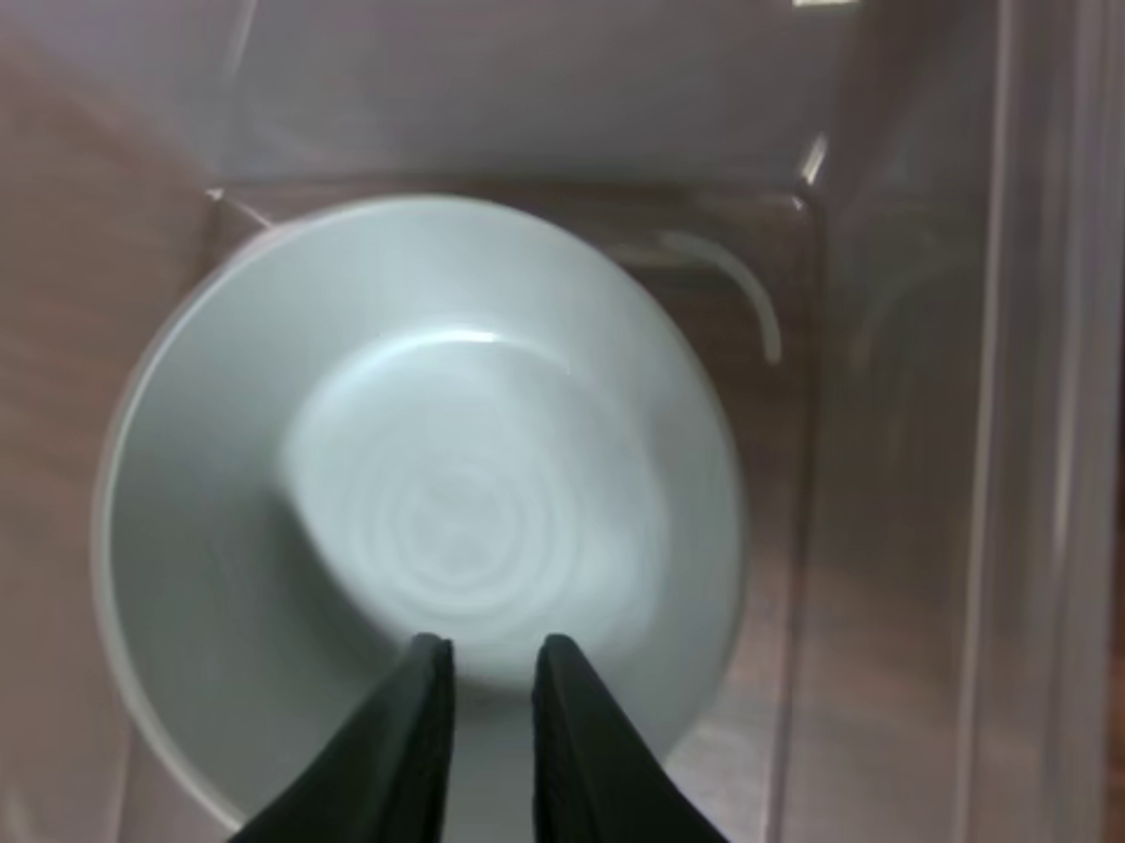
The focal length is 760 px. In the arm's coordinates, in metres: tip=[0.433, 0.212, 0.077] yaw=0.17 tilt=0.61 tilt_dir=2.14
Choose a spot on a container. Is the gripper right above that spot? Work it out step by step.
Container: at (19, 155)
Spot straight below the gripper: (569, 627)
Error right in the picture ≈ -0.167 m
Error up in the picture ≈ 0.130 m
Picture right, in the arm's axes = (cos(yaw), sin(yaw)) = (cos(0.17), sin(0.17)) = (0.986, 0.169)
Picture up, in the arm's axes = (-sin(yaw), cos(yaw)) = (-0.169, 0.986)
Move = error right × picture right + error up × picture up = -0.167 × (0.986, 0.169) + 0.130 × (-0.169, 0.986) = (-0.187, 0.100) m
Goal = tip + move = (0.433, 0.212) + (-0.187, 0.100) = (0.246, 0.312) m
Length of the move = √((-0.187)² + 0.100²) = 0.212 m
Lined up (within 0.02 m)? 0.212 ≥ 0.02, so no
